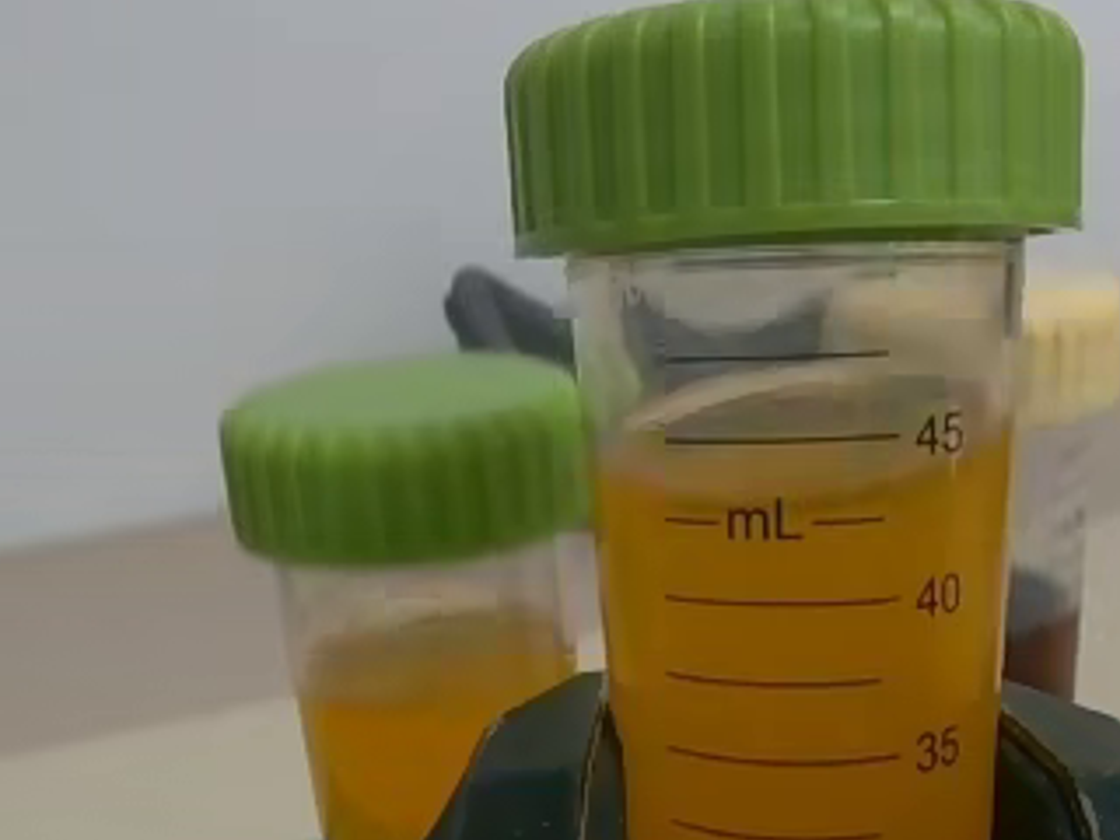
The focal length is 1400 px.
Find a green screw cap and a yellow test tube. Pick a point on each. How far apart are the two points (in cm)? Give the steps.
Green screw cap: at (848, 110), depth ≈ 7.0 cm
Yellow test tube: at (792, 187), depth ≈ 7.1 cm
Difference in the image plane ≈ 0.4 cm
Depth difference = 7.1 − 7.0 = 0.1 cm
Distance = √(difference in the image plane² + depth difference²) = √(0.4² + 0.1²) = 0.4 cm
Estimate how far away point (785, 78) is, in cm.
6.9
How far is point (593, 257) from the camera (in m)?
0.081
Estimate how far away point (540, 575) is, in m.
0.138
